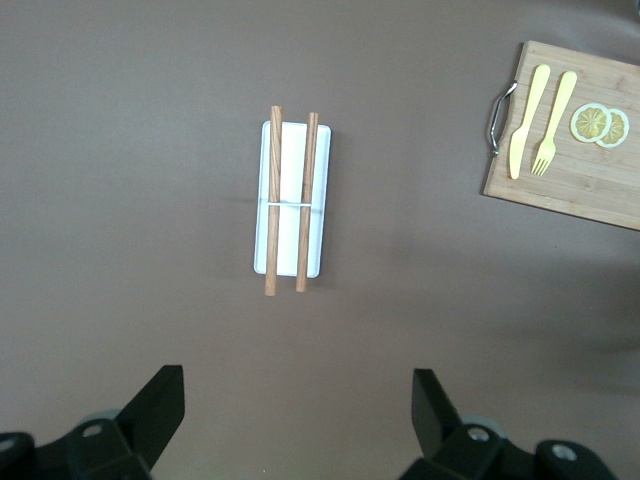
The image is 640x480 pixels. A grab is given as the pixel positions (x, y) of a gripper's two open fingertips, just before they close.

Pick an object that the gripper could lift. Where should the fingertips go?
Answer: [[263, 202], [295, 204]]

